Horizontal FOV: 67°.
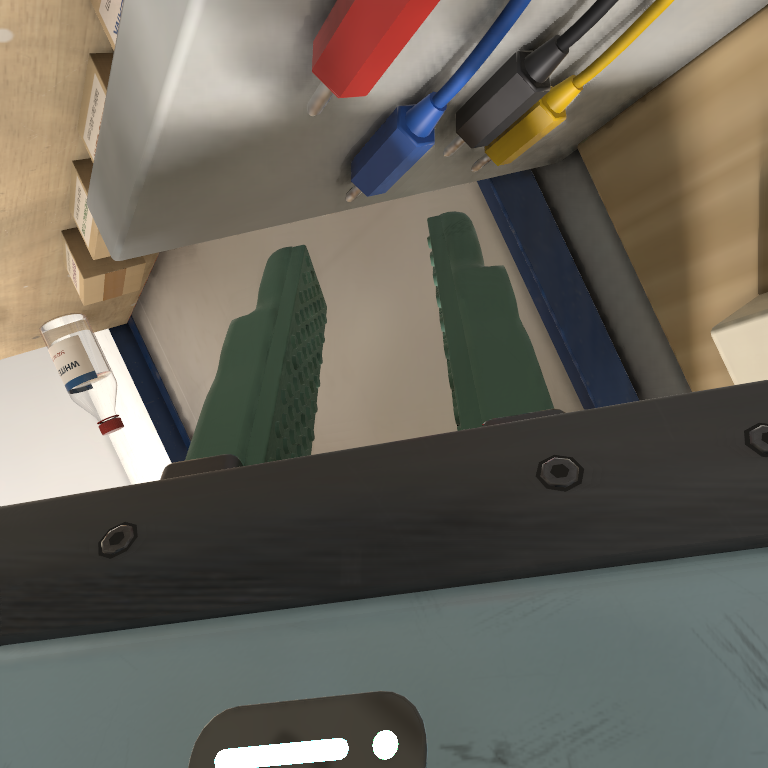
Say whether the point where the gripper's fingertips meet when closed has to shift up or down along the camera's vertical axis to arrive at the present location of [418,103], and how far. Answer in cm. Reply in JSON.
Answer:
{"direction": "up", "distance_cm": 4.8}

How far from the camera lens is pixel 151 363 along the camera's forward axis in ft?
3.44

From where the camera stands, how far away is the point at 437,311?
1.463ft

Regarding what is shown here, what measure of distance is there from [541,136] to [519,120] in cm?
1.1

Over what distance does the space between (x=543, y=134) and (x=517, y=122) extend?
0.037ft

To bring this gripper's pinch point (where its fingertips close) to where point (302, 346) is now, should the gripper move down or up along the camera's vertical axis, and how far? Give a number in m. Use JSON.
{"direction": "down", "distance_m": 0.023}

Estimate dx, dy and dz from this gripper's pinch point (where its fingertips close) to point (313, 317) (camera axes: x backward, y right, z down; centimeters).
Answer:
(1.0, -1.5, 1.5)

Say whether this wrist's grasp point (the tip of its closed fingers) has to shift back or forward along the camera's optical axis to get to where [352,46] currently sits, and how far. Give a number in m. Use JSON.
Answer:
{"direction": "back", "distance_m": 0.039}

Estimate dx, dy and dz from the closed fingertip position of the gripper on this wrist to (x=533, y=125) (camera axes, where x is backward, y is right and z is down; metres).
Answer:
(-0.056, 0.056, -0.062)

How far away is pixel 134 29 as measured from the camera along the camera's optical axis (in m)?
0.12

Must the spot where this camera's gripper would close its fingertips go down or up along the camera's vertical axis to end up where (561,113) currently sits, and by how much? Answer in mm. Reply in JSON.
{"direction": "up", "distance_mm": 65}

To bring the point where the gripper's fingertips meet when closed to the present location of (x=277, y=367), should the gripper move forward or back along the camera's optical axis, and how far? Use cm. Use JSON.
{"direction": "back", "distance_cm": 4.2}

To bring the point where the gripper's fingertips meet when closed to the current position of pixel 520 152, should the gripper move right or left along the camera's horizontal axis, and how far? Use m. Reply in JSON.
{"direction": "right", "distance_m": 0.055}

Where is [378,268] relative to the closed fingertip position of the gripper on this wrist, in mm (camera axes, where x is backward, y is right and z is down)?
(-332, -2, -66)

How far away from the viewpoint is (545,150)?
28.6 cm

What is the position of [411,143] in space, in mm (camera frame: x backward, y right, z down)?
(-166, 8, -70)

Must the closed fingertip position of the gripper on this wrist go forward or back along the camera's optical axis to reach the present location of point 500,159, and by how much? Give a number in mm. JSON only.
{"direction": "forward", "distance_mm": 72}

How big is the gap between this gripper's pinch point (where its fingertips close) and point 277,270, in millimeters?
27

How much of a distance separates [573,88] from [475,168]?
0.05m

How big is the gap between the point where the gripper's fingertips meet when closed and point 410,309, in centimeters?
32.2
